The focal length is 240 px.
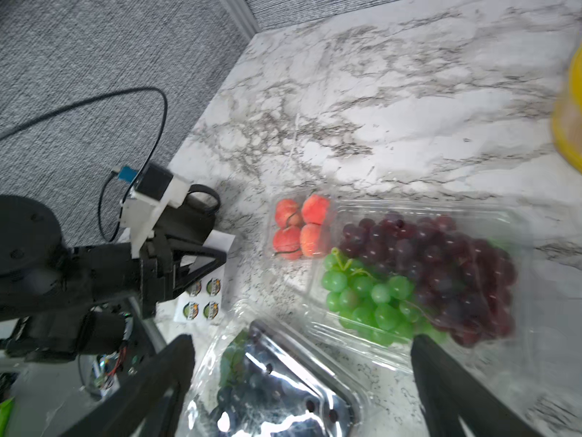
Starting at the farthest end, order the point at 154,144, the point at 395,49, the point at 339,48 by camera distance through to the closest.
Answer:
the point at 154,144 → the point at 339,48 → the point at 395,49

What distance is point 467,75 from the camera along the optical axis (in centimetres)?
31.8

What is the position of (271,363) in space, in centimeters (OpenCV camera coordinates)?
(-1.8, 12.7, 23.4)

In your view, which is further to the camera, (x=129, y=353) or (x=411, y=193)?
(x=129, y=353)

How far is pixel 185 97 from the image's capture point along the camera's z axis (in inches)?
29.86

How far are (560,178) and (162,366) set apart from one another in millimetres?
344

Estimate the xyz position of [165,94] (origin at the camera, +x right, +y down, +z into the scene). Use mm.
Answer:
(-363, -338, 722)

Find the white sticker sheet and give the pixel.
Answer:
(205, 299)

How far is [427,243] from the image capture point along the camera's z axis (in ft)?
0.654

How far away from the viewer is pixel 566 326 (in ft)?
0.607

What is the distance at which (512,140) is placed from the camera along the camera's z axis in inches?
10.17

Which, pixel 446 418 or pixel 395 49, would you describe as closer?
pixel 446 418

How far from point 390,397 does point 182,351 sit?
0.221 meters

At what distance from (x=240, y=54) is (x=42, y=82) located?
0.524 metres

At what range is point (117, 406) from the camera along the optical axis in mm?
66

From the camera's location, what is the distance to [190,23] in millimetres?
705

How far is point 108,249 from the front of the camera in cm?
27.7

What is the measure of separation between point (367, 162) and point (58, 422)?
70.7 cm
